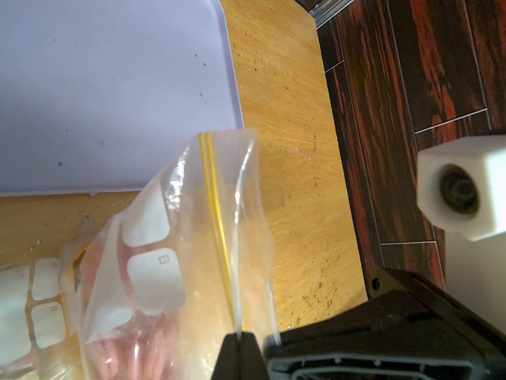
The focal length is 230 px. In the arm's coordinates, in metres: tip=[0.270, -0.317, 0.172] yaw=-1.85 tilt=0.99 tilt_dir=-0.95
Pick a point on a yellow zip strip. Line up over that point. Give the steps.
Yellow zip strip: at (223, 240)
Spot straight below the gripper: (109, 307)
Error right in the image: about -0.020 m, after correcting for the viewing angle (in raw pixels, the point is right of the landing spot)
Error up in the image: about 0.037 m
Image right, in the arm's axes = (cos(yaw), sin(yaw)) = (cos(-1.85), sin(-1.85)) = (-0.276, -0.961)
Image up, in the arm's axes = (-sin(yaw), cos(yaw)) = (0.961, -0.276)
Move = error right * image right + error up * image up = -0.020 * (-0.276, -0.961) + 0.037 * (0.961, -0.276) = (0.041, 0.009) m
Goal = tip + move = (0.270, -0.317) + (0.041, 0.009) = (0.311, -0.308) m
Distance to move = sqrt(0.041^2 + 0.009^2) = 0.042 m
Lined up to begin with (within 0.02 m)? 0.042 >= 0.02, so no
